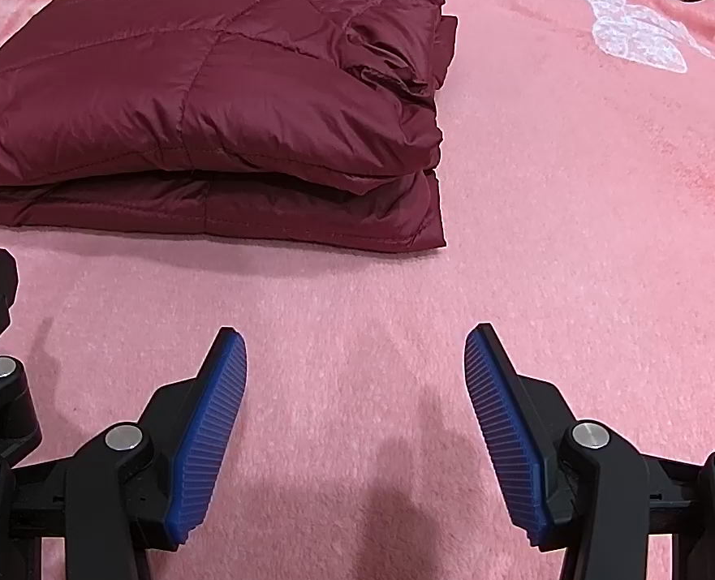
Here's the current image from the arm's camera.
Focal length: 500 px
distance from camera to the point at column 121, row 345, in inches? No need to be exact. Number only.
7
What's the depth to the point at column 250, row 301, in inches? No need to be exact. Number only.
7
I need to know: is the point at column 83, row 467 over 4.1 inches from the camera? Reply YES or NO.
NO.
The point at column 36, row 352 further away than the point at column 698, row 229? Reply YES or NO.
NO.
